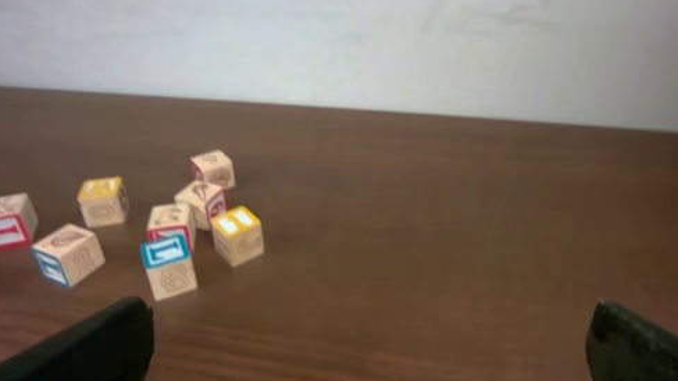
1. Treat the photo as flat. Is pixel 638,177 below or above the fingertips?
Above.
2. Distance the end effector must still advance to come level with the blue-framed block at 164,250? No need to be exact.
8 inches.
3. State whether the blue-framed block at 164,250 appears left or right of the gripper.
Left.
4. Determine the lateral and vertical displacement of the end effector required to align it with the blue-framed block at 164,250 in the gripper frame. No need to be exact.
6 inches left and 5 inches down.
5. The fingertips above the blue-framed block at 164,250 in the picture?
No.
